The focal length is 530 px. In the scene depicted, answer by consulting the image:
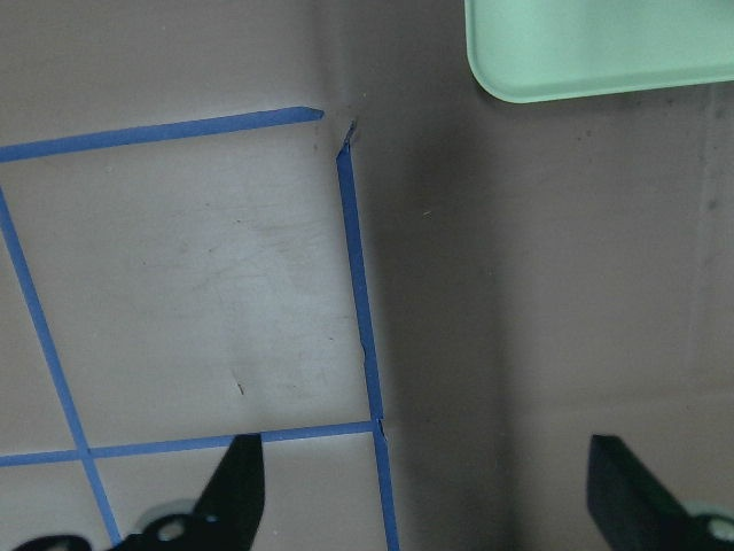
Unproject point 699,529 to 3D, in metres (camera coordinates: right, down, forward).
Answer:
(0.064, 0.050, 0.103)

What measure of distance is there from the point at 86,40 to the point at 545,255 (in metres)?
0.338

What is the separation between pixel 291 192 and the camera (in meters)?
0.367

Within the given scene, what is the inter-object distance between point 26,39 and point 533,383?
0.425m

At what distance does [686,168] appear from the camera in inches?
14.12

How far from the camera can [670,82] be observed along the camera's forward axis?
0.338 meters

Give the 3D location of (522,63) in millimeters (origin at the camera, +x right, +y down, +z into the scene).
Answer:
(96, -134, 338)

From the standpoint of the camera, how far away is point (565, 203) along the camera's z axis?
367 mm

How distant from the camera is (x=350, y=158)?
0.360m

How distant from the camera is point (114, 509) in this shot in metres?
0.451

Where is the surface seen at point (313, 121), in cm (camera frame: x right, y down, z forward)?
(-3.9, -10.2, 35.2)

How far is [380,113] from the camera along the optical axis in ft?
1.151

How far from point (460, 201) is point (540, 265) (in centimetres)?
7.6

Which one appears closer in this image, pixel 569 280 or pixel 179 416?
pixel 569 280

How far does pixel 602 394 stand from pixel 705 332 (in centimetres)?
8.8

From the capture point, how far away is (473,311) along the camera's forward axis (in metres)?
0.392

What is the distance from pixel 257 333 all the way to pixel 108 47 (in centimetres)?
21.6

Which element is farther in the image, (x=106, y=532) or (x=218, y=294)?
(x=106, y=532)

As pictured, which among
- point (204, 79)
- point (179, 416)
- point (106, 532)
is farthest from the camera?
point (106, 532)

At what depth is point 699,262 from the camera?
0.378 m

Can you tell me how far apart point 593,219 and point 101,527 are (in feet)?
1.555

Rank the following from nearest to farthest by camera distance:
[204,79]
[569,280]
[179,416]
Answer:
[204,79], [569,280], [179,416]

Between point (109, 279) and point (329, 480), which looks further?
point (329, 480)
